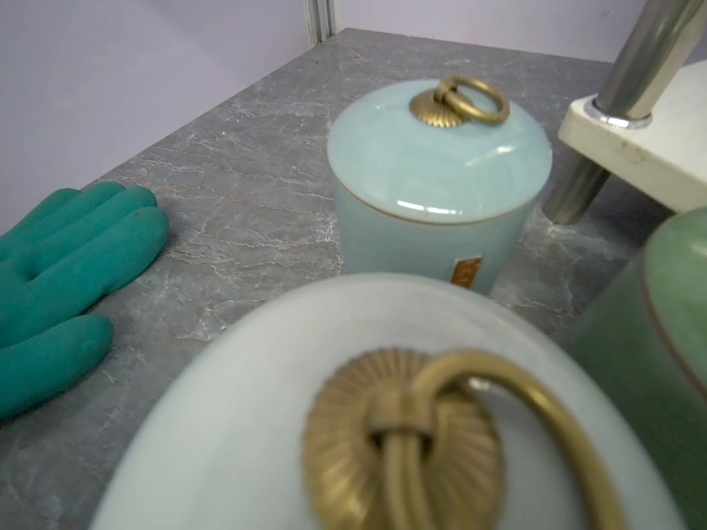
(1) Identify whichever of the point at (419, 137) and the point at (44, 255) lies farther from the camera.
Solution: The point at (44, 255).
(2) Find which of the point at (105, 202) and the point at (691, 35) lies farther from the camera.
Solution: The point at (105, 202).
(3) Pick the nearer of the point at (22, 168) and the chrome leg located at (576, 192).
Solution: The chrome leg located at (576, 192).
